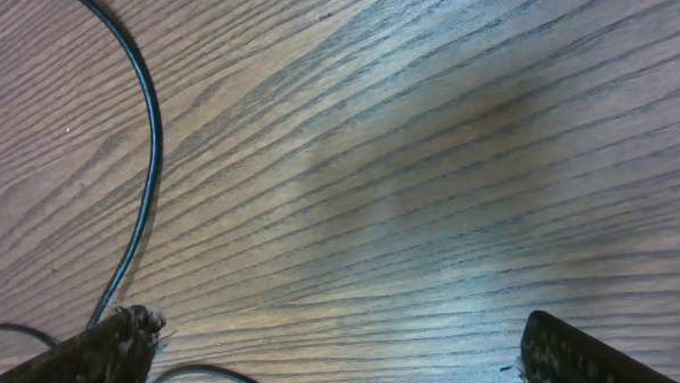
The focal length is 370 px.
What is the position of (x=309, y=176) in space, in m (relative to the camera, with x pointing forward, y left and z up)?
(0.178, 0.014, 0.007)

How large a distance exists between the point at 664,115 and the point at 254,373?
23.7cm

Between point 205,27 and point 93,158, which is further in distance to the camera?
point 93,158

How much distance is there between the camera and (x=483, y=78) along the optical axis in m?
0.145

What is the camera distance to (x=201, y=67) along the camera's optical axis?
0.179 meters

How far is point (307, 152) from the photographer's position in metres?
0.175

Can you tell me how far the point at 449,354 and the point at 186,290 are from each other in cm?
15.3

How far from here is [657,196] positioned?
13.8 centimetres

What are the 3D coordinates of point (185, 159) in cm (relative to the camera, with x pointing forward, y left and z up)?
(19.7, 8.1, 1.7)

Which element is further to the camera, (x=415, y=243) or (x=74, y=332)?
(x=74, y=332)

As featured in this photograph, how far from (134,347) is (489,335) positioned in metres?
0.151

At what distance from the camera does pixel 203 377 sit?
0.241 m

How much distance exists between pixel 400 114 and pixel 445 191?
38 mm

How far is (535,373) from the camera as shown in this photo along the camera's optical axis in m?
0.089

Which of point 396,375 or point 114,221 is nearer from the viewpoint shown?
point 396,375

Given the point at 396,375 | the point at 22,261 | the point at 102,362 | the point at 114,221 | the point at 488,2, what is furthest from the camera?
the point at 22,261

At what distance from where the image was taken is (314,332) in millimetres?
204

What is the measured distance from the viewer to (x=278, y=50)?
165 millimetres

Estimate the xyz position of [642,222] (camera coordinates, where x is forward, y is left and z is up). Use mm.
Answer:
(142, -117, -12)

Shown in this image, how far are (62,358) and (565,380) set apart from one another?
9.8 centimetres

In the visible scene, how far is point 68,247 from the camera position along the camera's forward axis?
0.801 feet

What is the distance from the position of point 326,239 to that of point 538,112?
0.108m

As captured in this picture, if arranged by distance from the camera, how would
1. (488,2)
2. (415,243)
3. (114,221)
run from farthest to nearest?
1. (114,221)
2. (415,243)
3. (488,2)
